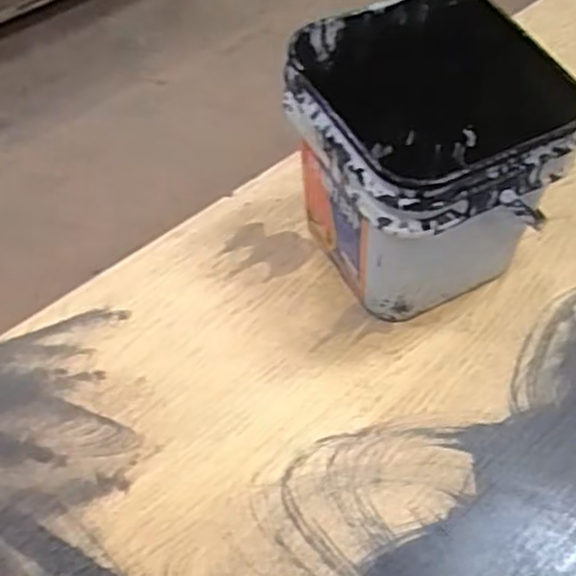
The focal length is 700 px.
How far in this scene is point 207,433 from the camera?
627mm

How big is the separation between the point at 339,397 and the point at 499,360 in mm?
160

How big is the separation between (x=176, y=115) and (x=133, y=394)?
1321 millimetres

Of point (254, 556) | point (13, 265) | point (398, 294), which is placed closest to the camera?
point (254, 556)

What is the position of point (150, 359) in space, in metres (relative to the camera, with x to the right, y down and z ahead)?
(-0.126, 0.069, 0.671)

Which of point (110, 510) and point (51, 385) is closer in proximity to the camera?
point (110, 510)

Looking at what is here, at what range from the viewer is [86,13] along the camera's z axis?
6.633 feet

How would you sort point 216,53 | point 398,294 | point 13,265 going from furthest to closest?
point 216,53 > point 13,265 > point 398,294

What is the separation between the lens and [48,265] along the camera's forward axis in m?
1.62

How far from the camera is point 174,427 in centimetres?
63.0

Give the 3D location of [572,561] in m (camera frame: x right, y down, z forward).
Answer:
(0.236, 0.227, 0.539)

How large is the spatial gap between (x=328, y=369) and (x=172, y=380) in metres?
0.14

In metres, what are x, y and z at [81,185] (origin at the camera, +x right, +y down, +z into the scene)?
(-0.473, -0.229, 1.762)

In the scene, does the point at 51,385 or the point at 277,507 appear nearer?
the point at 277,507

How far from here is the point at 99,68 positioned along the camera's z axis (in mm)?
1913

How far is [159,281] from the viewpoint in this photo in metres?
0.72

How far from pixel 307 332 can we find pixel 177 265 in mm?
154

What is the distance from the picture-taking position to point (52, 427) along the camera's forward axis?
63.0 cm

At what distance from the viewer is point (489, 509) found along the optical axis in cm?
56.9

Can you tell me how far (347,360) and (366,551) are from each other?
18.4 cm

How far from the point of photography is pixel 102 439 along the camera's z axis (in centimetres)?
62.4

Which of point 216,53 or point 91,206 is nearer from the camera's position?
point 91,206

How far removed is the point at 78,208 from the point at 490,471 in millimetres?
1346
